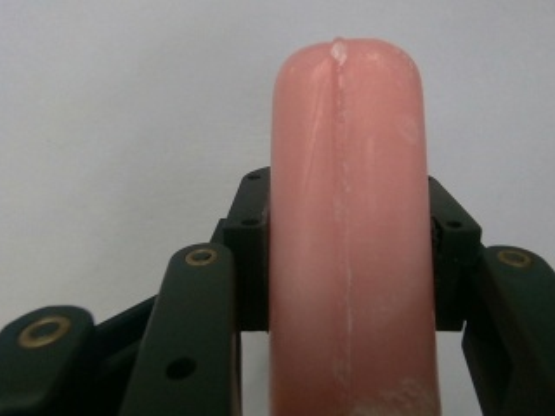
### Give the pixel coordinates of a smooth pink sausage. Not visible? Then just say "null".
<347, 215>

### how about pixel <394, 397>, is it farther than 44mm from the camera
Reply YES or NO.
YES

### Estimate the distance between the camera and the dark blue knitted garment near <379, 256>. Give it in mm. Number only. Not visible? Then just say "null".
null

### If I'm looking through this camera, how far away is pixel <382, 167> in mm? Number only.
75

